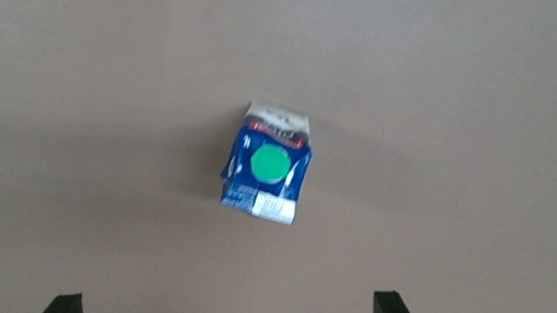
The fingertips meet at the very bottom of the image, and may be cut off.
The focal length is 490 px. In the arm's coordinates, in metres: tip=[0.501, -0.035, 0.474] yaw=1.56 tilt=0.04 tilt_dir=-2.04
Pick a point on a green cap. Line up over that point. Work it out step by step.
Green cap: at (271, 163)
Going straight down, the gripper lands at: (258, 153)
Offset right in the image ≈ 0.013 m
Offset up in the image ≈ -0.010 m
Image right, in the arm's axes = (cos(yaw), sin(yaw)) = (cos(1.56), sin(1.56)) = (0.011, 1.000)
Image up, in the arm's axes = (-sin(yaw), cos(yaw)) = (-1.000, 0.011)
Move = offset right * image right + offset up * image up = 0.013 * (0.011, 1.000) + (-0.010) * (-1.000, 0.011) = (0.010, 0.013) m
Target = tip + move = (0.501, -0.035) + (0.010, 0.013) = (0.511, -0.022) m
Length of the move = sqrt(0.010^2 + 0.013^2) = 0.016 m
Lined up to begin with (within 0.02 m)? 0.016 < 0.02, so yes
